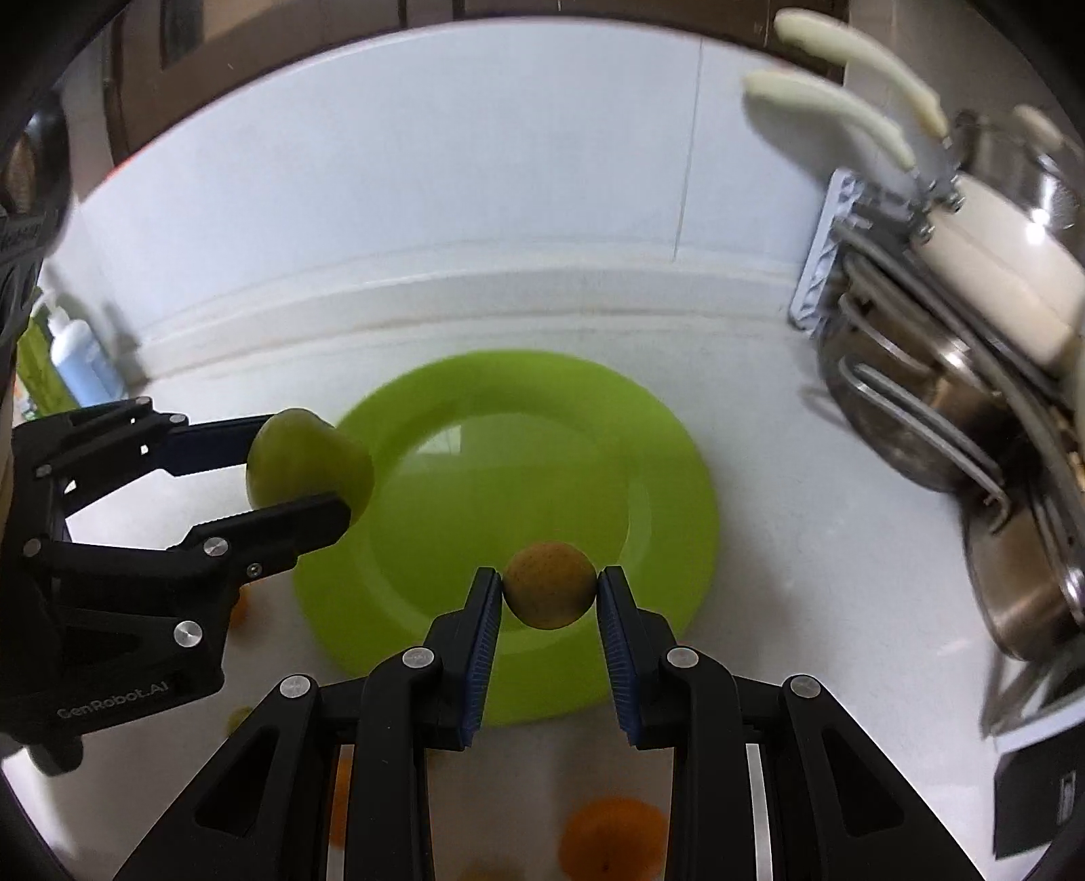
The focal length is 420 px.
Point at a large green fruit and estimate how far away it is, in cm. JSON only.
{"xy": [309, 465], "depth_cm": 12.0}
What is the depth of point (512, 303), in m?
0.32
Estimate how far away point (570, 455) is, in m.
0.23
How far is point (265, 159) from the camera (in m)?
0.20
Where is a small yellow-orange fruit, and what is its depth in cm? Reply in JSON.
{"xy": [550, 587], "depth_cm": 11.3}
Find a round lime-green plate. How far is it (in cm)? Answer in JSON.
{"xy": [611, 434], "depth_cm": 23.7}
